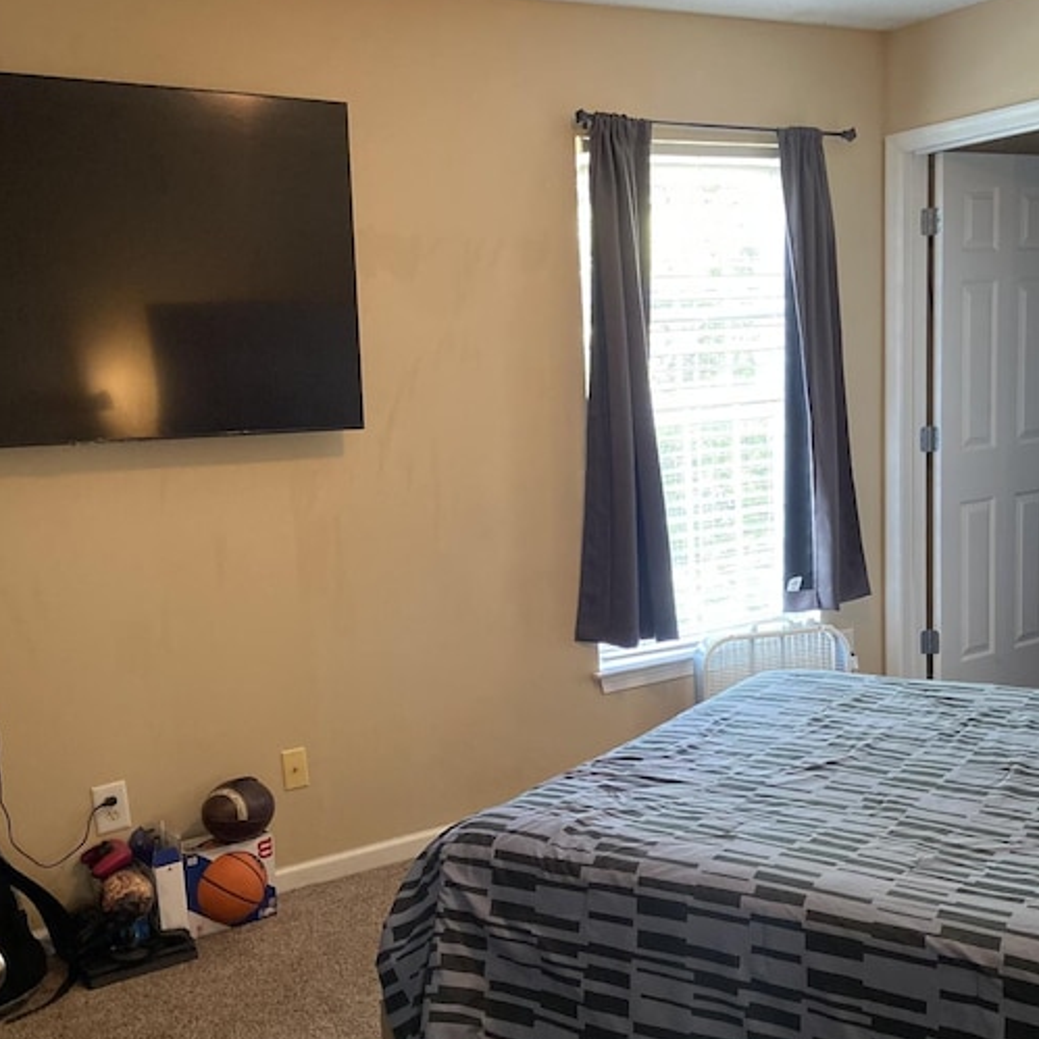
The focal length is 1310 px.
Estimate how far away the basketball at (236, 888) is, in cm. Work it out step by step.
Endpoints: (232, 849), (232, 927)
Actual span ≈ 20.6 cm
Apparent span = 927 - 849 = 78 px
Distance from the camera = focal length * actual span / apparent span = 1310 * 20.6 / 78 = 346.0 cm
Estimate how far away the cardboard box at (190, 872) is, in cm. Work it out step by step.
Endpoints: (153, 885), (276, 885)
Actual span ≈ 32.4 cm
Apparent span = 276 - 153 = 123 px
Distance from the camera = focal length * actual span / apparent span = 1310 * 32.4 / 123 = 345.1 cm
